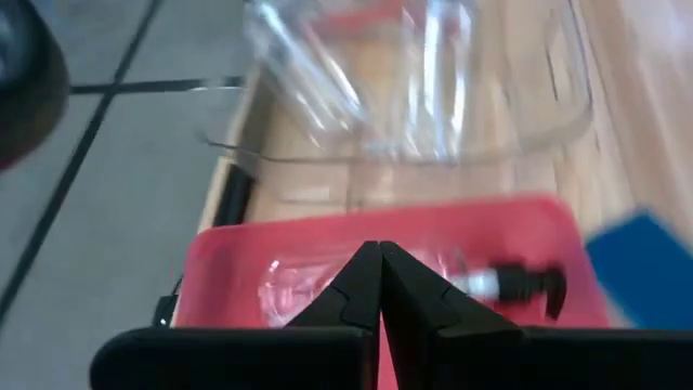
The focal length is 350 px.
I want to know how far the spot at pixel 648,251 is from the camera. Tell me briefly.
24.3 centimeters, roughly.
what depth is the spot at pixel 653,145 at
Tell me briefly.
It's 28.6 centimeters away.
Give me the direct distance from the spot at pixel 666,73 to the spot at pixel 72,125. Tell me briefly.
Just about 212.0 centimeters.
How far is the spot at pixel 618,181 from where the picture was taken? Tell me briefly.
It's roughly 27.9 centimeters from the lens.
